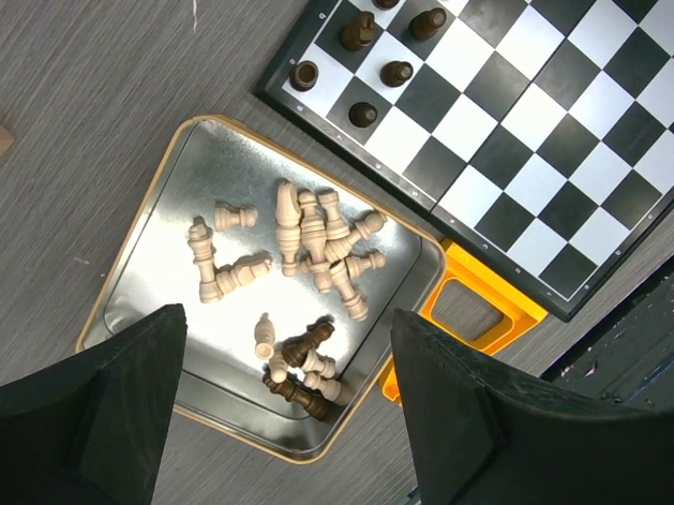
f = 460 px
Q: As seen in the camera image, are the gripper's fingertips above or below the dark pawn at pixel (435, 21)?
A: below
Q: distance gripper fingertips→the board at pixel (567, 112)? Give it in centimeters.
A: 26.2
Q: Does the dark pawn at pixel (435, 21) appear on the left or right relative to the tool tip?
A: right
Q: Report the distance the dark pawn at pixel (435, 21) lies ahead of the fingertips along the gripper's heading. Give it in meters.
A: 0.199
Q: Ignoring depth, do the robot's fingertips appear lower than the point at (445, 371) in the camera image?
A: no
